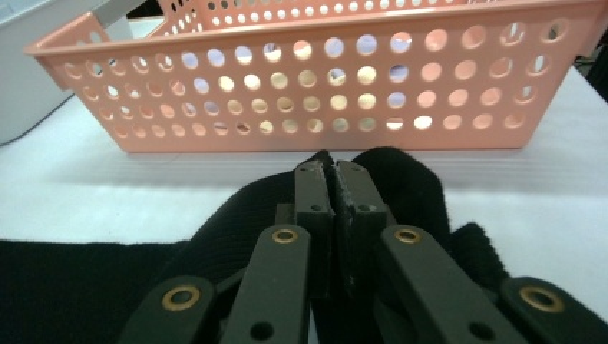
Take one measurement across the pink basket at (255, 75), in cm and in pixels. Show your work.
Real span ≈ 26.9 cm
Edge pixels: (52, 75), (564, 75)
Span in the image = 564 - 52 = 512 px
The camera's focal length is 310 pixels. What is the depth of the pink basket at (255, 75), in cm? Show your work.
Depth = focal length × real span / span in the image = 310 × 26.9 / 512 = 16.3 cm
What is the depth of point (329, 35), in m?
0.140
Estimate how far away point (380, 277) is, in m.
0.075
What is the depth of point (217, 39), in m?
0.150
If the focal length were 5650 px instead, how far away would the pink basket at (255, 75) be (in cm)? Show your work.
Depth = focal length × real span / span in the image = 5650 × 26.9 / 512 = 296.8 cm
